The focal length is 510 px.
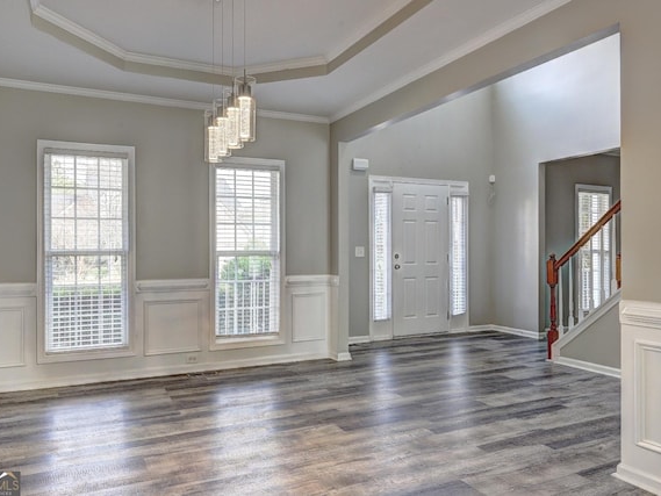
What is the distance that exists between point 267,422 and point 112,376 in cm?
194

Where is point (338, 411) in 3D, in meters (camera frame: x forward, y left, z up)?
(3.86, -0.06, -1.24)

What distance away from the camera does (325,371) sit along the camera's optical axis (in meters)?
5.13

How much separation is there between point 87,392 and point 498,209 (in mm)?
5859

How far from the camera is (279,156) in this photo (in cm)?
547

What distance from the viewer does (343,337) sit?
568 cm

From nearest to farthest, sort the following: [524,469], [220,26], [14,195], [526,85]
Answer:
1. [524,469]
2. [220,26]
3. [14,195]
4. [526,85]

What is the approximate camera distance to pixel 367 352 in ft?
19.9

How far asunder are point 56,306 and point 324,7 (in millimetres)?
3413

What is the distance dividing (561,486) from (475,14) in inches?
108

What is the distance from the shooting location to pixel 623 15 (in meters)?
2.68

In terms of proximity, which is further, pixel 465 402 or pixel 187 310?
pixel 187 310

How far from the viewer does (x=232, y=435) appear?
133 inches

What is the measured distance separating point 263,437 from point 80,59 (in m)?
3.15

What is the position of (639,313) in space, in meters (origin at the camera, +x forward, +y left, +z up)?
(2.62, -1.56, -0.33)

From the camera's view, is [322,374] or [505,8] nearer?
[505,8]

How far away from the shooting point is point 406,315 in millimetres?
7011

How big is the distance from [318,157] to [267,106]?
828 mm

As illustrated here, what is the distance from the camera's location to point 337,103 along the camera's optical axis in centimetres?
519

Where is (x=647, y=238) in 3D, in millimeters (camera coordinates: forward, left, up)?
(2572, -1571, 46)

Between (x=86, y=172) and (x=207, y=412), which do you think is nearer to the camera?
(x=207, y=412)

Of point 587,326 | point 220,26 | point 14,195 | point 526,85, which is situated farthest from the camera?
point 526,85

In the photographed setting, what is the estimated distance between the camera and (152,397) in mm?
4196
